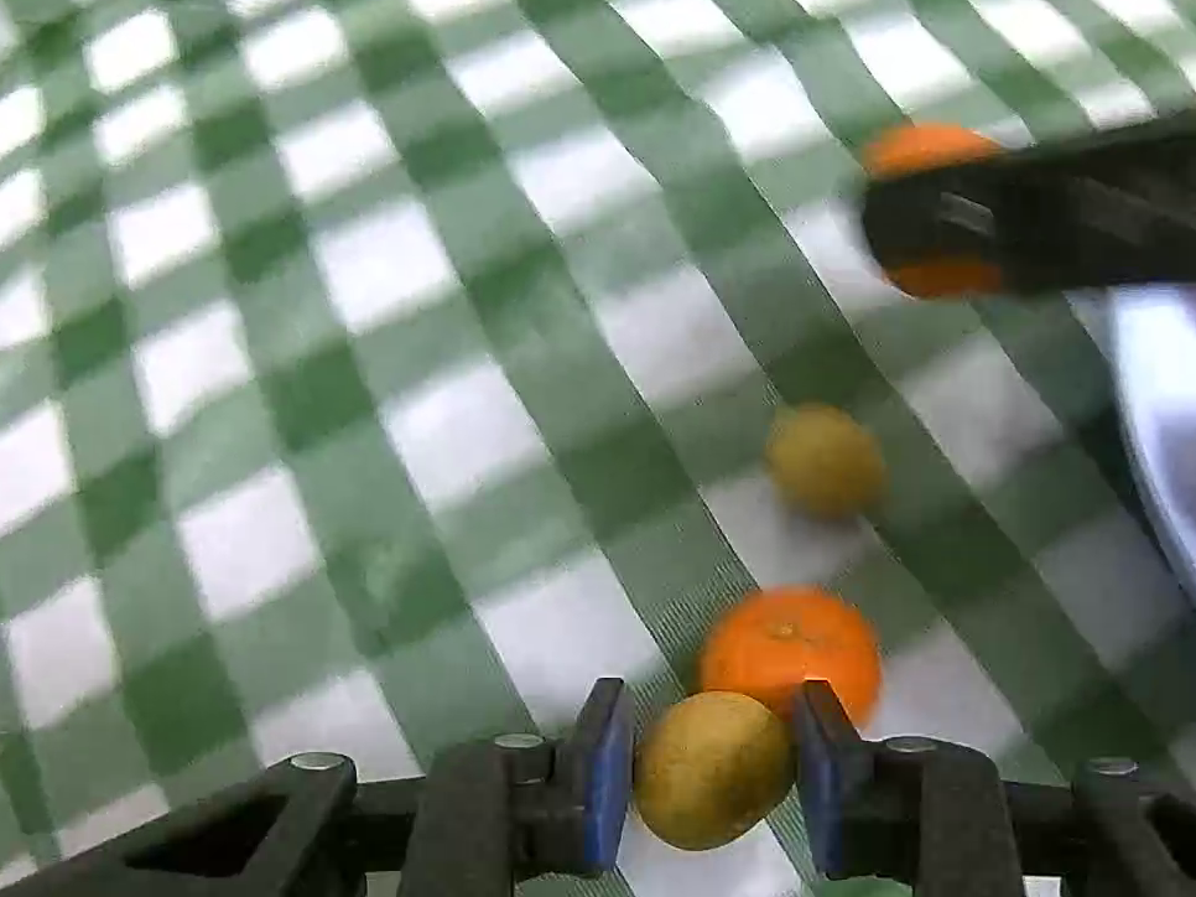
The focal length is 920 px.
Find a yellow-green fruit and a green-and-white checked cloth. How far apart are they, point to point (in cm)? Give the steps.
Yellow-green fruit: at (718, 762), depth ≈ 13.4 cm
Green-and-white checked cloth: at (341, 96), depth ≈ 26.4 cm
Difference in the image plane ≈ 20.8 cm
Depth difference = 26.4 - 13.4 = 13.0 cm
Straight-line distance = sqrt(difference in the image plane^2 + depth difference^2) = sqrt(20.8^2 + 13.0^2) = 24.5 cm
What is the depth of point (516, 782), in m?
0.10
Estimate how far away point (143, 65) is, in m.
0.27
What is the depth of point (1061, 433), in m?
0.23
